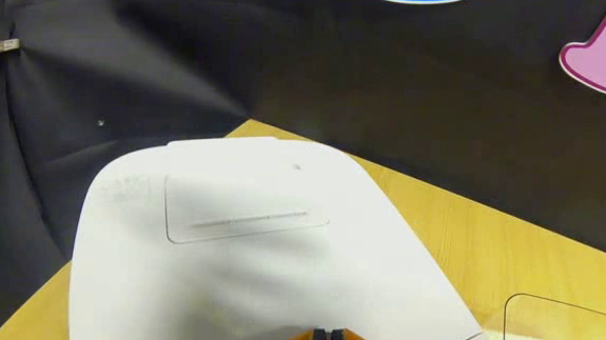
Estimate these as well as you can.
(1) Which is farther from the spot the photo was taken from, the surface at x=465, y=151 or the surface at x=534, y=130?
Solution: Farther: the surface at x=465, y=151
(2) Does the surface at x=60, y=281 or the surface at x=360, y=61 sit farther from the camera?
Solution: I'd go with the surface at x=360, y=61.
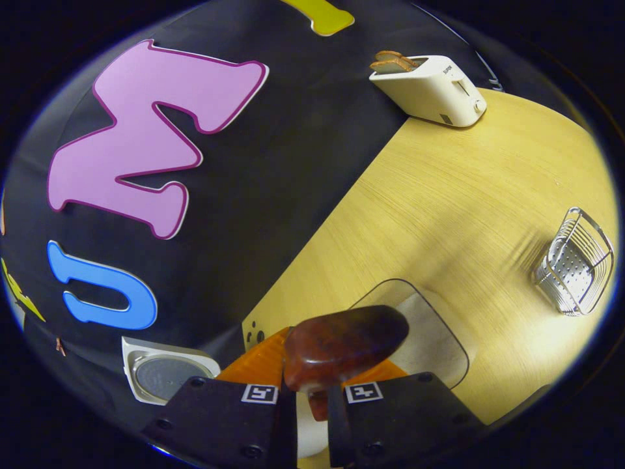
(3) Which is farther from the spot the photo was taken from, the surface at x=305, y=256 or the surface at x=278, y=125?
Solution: Farther: the surface at x=305, y=256
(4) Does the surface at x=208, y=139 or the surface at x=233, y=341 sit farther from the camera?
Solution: I'd go with the surface at x=233, y=341.
